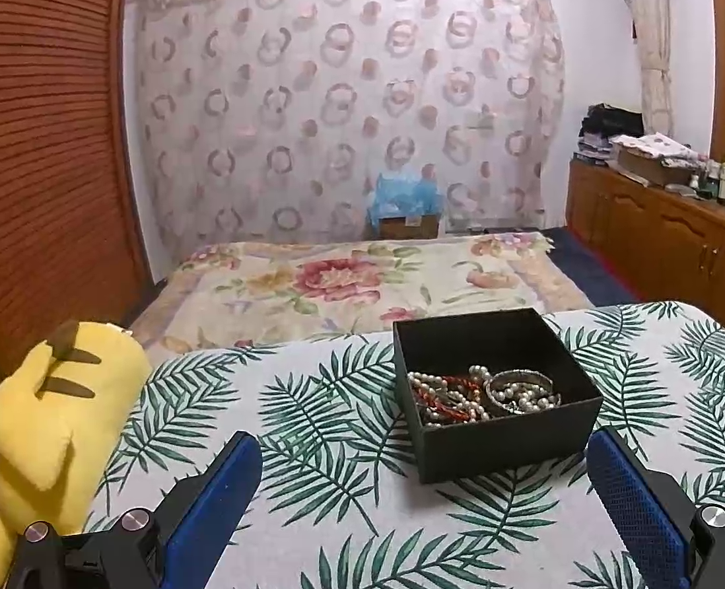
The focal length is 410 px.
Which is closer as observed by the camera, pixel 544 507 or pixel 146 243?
pixel 544 507

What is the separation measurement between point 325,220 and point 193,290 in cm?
113.1

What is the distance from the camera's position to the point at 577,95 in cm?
188.3

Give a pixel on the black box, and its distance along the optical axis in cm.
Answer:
(506, 438), 23.3 cm

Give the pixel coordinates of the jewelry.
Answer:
(479, 391)

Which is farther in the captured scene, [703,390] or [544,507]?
[703,390]

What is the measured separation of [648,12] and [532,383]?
2.36 m

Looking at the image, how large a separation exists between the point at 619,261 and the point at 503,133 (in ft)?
3.00

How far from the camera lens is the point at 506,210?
214.9 cm

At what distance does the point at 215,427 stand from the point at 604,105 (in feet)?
7.66

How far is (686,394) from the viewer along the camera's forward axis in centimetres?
28.4

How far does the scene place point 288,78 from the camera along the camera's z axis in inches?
72.30

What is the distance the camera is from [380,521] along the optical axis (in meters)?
0.23

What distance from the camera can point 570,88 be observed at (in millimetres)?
1867

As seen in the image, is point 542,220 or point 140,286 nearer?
point 140,286

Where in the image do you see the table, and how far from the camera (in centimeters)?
(321, 530), 22.6 centimeters

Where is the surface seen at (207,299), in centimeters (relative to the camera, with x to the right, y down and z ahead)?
(-44.6, 0.9, 110.3)

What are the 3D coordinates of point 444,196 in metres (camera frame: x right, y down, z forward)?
(0.436, -0.537, 2.138)

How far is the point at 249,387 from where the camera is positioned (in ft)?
1.19

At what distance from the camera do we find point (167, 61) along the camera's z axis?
171.5 cm

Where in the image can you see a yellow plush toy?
[50,431]
